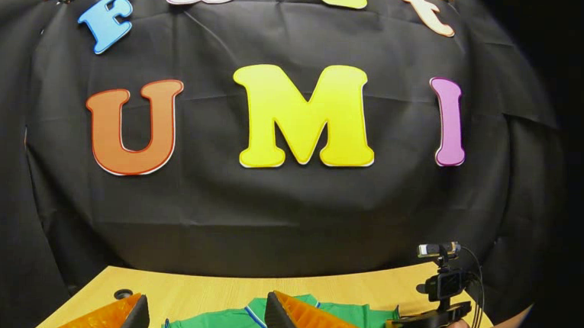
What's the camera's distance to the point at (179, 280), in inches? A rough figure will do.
20
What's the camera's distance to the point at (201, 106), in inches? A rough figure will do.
23
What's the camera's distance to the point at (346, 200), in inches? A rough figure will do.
23
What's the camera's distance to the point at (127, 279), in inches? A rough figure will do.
18
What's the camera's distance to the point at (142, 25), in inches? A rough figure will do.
22
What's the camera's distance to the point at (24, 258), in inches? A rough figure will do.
13
